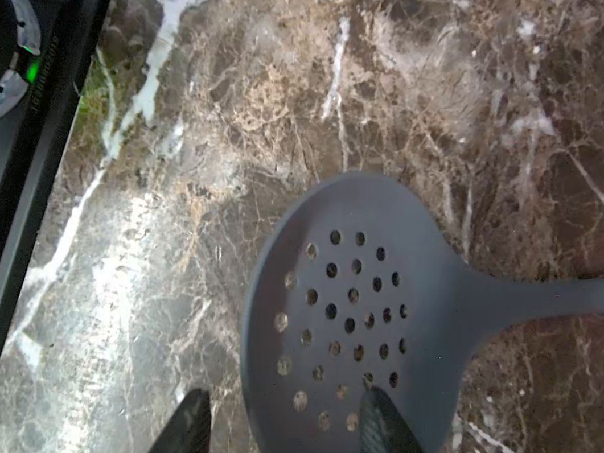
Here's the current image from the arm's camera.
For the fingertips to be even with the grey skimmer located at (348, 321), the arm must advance 4 centimetres.
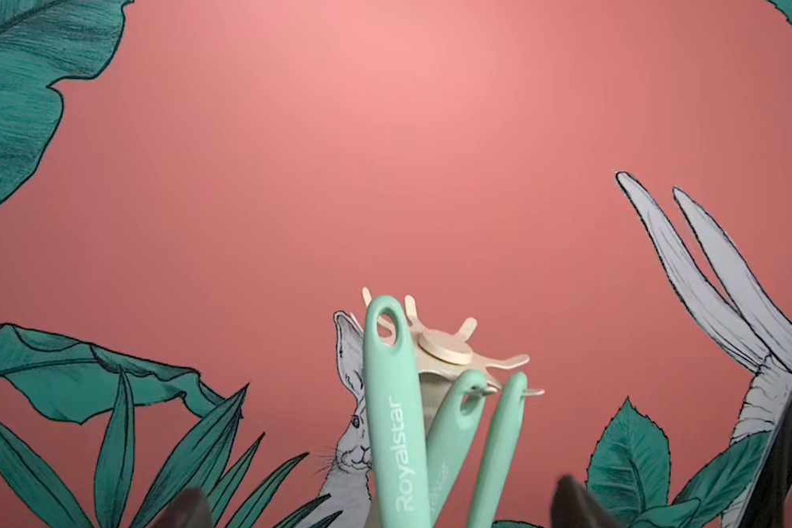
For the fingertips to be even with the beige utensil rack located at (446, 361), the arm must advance 13 centimetres.
